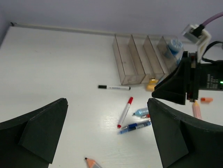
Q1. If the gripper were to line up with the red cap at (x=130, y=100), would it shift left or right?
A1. right

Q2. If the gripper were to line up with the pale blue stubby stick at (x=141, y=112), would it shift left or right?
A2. right

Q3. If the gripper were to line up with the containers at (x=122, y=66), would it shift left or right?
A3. right

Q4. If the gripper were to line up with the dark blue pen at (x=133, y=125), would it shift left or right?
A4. right

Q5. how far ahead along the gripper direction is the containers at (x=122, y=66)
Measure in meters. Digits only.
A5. 0.29

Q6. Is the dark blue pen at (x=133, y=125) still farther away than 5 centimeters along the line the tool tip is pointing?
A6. yes

